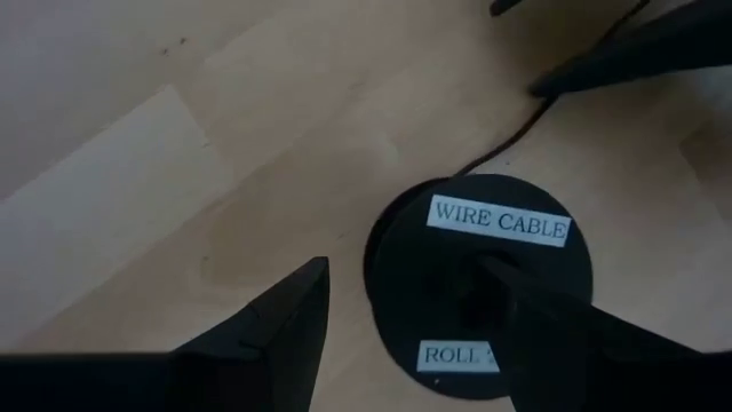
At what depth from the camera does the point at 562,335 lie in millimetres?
66

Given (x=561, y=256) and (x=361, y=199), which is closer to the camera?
(x=561, y=256)

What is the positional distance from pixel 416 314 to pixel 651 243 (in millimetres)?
107

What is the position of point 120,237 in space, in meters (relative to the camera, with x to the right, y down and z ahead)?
(-0.089, 0.010, 0.132)

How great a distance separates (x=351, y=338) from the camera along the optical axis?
0.460ft

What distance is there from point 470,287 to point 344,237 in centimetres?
5.0

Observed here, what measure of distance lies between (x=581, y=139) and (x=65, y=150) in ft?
0.62

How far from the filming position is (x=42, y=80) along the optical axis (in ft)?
0.41

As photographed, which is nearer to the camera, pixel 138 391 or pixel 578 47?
pixel 138 391

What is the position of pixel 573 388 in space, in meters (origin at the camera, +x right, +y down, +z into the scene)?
(0.035, 0.031, 0.063)

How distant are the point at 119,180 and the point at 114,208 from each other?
1.0 cm

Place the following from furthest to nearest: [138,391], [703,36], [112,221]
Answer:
[112,221] > [703,36] > [138,391]

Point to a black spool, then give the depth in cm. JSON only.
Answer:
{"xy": [492, 229], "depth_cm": 11.0}

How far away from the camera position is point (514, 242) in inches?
4.36

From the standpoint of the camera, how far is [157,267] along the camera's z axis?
13.3 cm

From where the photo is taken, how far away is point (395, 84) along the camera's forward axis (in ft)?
0.44

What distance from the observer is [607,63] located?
4.67 inches

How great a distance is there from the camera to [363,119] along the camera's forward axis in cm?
13.5
